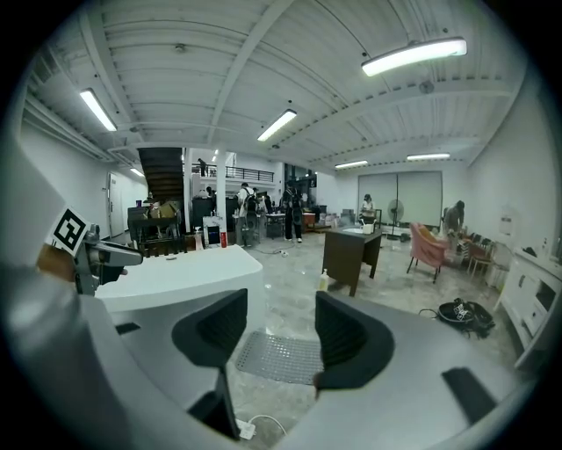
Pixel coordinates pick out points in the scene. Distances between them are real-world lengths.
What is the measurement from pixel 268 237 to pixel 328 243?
3005mm

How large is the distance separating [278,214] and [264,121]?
8.383ft

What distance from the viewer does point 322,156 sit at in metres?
4.301

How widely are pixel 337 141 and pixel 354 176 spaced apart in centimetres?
226.6

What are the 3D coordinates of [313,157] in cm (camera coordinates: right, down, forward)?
(116.8, -254.6, 450.6)

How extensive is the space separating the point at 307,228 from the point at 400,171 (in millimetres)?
4232

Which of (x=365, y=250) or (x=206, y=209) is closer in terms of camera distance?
(x=365, y=250)

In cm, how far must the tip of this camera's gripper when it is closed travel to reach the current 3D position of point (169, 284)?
91.4

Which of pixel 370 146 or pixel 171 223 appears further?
pixel 370 146

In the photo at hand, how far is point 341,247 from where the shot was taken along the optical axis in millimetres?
1329

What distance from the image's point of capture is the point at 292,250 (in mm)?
3105

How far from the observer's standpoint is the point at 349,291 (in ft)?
4.751

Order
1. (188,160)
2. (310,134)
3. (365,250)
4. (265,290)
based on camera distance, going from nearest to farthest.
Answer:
(265,290), (365,250), (310,134), (188,160)

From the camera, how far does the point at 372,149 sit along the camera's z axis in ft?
10.182

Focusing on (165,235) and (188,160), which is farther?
(188,160)

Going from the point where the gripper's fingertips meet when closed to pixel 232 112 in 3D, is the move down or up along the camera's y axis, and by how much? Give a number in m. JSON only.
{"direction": "up", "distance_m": 2.236}

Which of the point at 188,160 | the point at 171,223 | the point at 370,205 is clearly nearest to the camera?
the point at 171,223

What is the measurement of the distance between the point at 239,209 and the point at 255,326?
2.881m

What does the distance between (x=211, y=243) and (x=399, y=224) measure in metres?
6.184

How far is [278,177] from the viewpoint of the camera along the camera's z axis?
5.651 metres

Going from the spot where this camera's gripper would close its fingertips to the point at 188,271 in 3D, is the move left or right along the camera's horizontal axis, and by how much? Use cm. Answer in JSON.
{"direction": "left", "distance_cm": 68.3}

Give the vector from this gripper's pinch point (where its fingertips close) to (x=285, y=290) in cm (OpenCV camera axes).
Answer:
(4.7, 74.9, 142.9)

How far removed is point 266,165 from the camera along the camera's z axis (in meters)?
5.986

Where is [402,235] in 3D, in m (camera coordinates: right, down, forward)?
(4.255, 0.323, 3.696)

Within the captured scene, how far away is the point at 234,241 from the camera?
359.6cm

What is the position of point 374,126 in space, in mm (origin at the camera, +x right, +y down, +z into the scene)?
(2043, -2222, 2141)

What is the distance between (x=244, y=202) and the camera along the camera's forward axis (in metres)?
2.990
